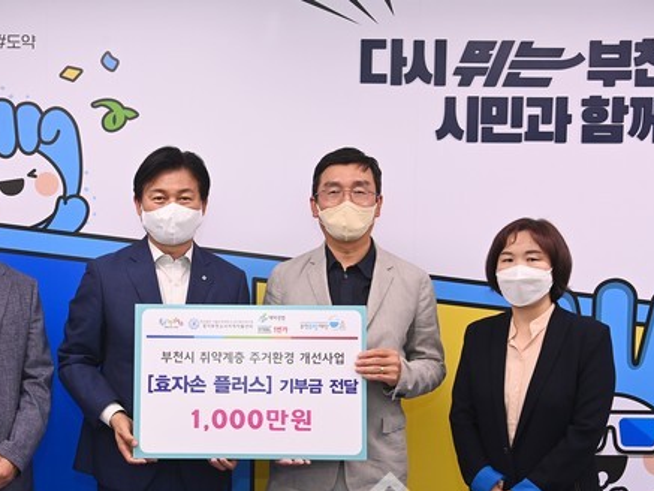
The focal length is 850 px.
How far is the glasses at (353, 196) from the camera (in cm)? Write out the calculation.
Edge pixels: (316, 196), (376, 195)
Actual size ≈ 15.5 cm
Size in pixels = √((376 - 316)² + (196 - 195)²) = 60 px
Distance from the camera = focal length × actual size / size in pixels = 850 × 15.5 / 60 = 219.6 cm
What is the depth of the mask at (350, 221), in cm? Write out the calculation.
Edge pixels: (318, 216), (375, 216)
Actual size ≈ 14.6 cm
Size in pixels = 375 - 318 = 57 px
Distance from the camera = focal length × actual size / size in pixels = 850 × 14.6 / 57 = 217.7 cm
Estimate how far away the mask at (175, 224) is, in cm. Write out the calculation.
Edge pixels: (140, 216), (203, 216)
Actual size ≈ 15.9 cm
Size in pixels = 203 - 140 = 63 px
Distance from the camera = focal length × actual size / size in pixels = 850 × 15.9 / 63 = 214.5 cm
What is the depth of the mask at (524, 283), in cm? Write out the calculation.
Edge pixels: (497, 284), (552, 284)
Actual size ≈ 13.8 cm
Size in pixels = 552 - 497 = 55 px
Distance from the camera = focal length × actual size / size in pixels = 850 × 13.8 / 55 = 213.3 cm
